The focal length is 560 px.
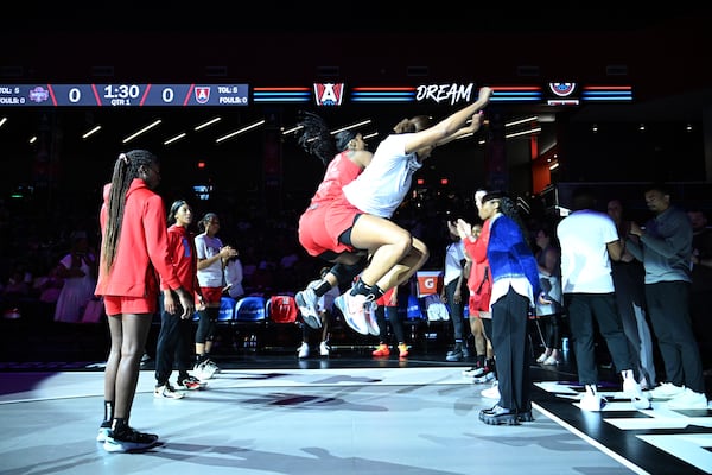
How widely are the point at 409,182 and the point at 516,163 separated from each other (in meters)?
22.7

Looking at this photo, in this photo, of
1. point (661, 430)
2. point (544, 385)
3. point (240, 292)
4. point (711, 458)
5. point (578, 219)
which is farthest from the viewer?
point (240, 292)

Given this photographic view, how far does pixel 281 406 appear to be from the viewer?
4.81 meters

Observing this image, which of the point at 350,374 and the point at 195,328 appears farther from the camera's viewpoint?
the point at 195,328

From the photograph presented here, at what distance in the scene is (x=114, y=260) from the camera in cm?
362

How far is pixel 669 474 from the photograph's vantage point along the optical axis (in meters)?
2.90

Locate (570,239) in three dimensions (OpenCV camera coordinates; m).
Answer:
(1.77, 0.01, 4.61)

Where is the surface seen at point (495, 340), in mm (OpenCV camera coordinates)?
(1048, 772, 4184)

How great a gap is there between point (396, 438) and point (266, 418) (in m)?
1.18

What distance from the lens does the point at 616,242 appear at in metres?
4.54

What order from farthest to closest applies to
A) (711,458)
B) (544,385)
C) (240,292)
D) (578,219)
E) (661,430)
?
(240,292)
(544,385)
(578,219)
(661,430)
(711,458)

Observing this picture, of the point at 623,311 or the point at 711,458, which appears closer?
the point at 711,458

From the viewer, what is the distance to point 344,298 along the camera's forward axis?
11.1 ft

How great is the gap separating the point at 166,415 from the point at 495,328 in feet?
8.91

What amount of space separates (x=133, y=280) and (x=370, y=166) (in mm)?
1670

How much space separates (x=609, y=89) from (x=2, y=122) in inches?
774

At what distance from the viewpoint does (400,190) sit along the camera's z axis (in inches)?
128

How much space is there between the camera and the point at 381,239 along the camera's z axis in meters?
3.14

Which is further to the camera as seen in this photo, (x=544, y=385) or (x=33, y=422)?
(x=544, y=385)

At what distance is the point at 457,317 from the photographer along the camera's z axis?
7.57 m

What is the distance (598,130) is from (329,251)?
1784 centimetres

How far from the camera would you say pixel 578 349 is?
4.50 metres

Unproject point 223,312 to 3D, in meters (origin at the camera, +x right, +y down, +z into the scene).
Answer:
(-2.15, 1.22, 9.03)
